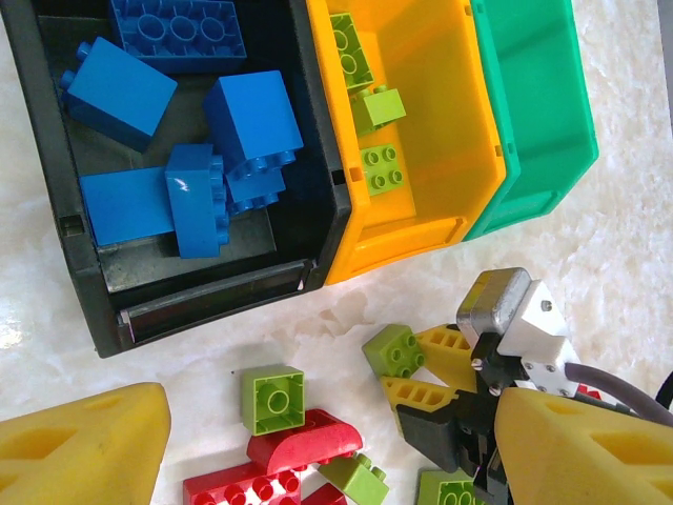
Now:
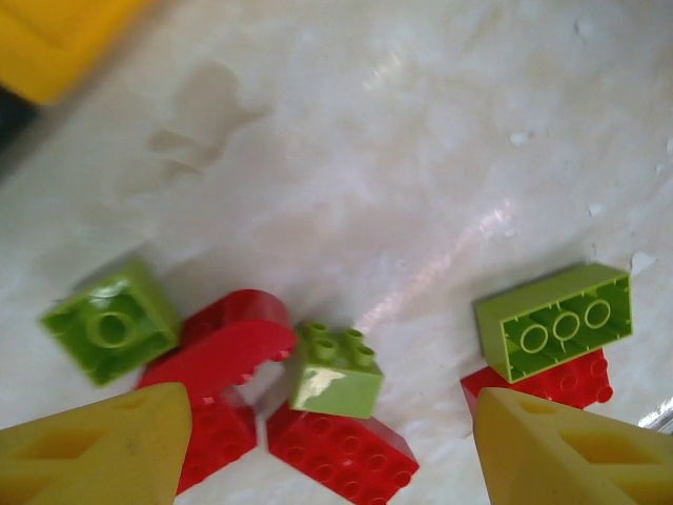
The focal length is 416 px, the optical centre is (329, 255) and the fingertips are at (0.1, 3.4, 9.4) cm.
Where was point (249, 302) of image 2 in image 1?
[332, 415]
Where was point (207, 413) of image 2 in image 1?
[293, 478]
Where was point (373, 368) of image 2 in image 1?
[383, 483]
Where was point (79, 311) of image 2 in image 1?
[270, 384]
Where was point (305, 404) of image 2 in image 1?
[348, 489]
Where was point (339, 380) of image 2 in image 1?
[369, 481]
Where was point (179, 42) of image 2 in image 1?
[354, 278]
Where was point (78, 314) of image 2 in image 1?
[268, 385]
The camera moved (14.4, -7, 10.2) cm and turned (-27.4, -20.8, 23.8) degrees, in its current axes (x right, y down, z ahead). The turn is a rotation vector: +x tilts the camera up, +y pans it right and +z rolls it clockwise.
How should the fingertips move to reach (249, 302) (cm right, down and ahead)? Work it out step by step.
In image 1: (332, 415)
Lens distortion: small
Corrected for the turn = (332, 415) rotated by (27.4, 20.8, -23.8) degrees = (510, 169)
Shift in x = 510 - 249 = 261 px
Pixels from centre = 510 - 329 = 181 px
Depth = (focal length * move right - pixels from centre * move ahead) / shift = (416 * 14.4 - 181 * 10.2) / 261 = (5990.4 - 1846.2) / 261 = 4144.2 / 261 = 15.9 cm
Right of the camera = (x - centre x) * depth / focal length = (249 - 329) * 15.9 / 416 = -3.1 cm
Down from the camera = (y - centre y) * depth / focal length = (302 - 255) * 15.9 / 416 = 1.8 cm
Offset = (right, down, depth) - fingertips = (-3.1, 1.8, 15.9) - (0.1, 3.4, 9.4) = (-3.2, -1.6, 6.5) cm
Between the fingers? no
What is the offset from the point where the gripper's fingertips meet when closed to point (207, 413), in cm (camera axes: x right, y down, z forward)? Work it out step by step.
In image 1: (293, 478)
Lens distortion: small
Corrected for the turn = (293, 478) rotated by (27.4, 20.8, -23.8) degrees = (490, 235)
Shift in x = 490 - 207 = 283 px
Pixels from centre = 490 - 329 = 161 px
Depth = (focal length * move right - pixels from centre * move ahead) / shift = (416 * 14.4 - 161 * 10.2) / 283 = (5990.4 - 1642.2) / 283 = 4348.2 / 283 = 15.4 cm
Right of the camera = (x - centre x) * depth / focal length = (207 - 329) * 15.4 / 416 = -4.5 cm
Down from the camera = (y - centre y) * depth / focal length = (413 - 255) * 15.4 / 416 = 5.8 cm
Offset = (right, down, depth) - fingertips = (-4.5, 5.8, 15.4) - (0.1, 3.4, 9.4) = (-4.6, 2.4, 6.0) cm
Between the fingers? no
